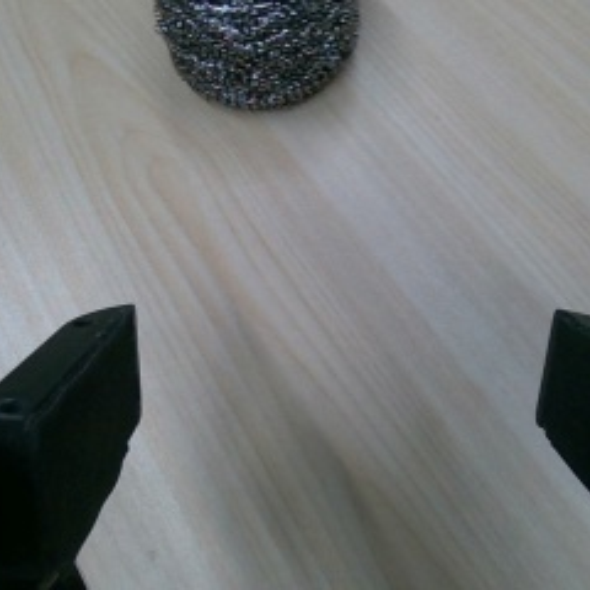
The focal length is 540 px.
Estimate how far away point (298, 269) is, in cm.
15.0
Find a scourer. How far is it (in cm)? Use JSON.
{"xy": [259, 47], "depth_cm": 14.2}
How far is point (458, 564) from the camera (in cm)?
12.6
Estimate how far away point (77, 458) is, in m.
0.072
